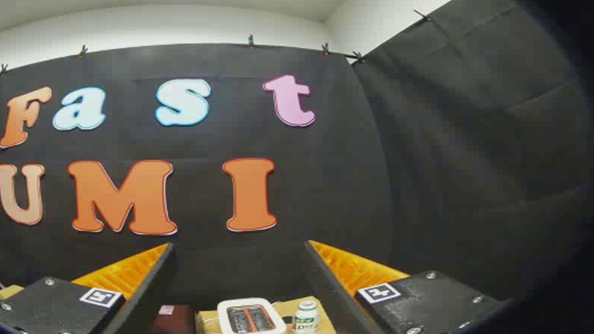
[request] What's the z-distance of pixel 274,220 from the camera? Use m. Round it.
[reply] 0.85 m.
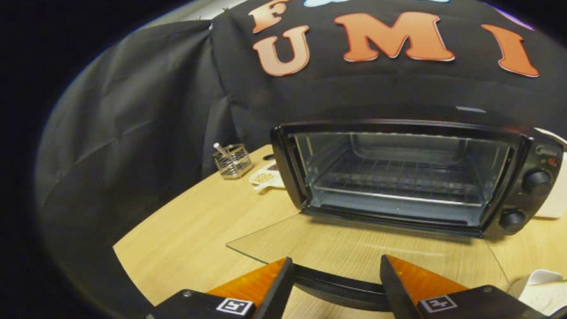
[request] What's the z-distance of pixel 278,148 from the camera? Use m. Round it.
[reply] 0.31 m.
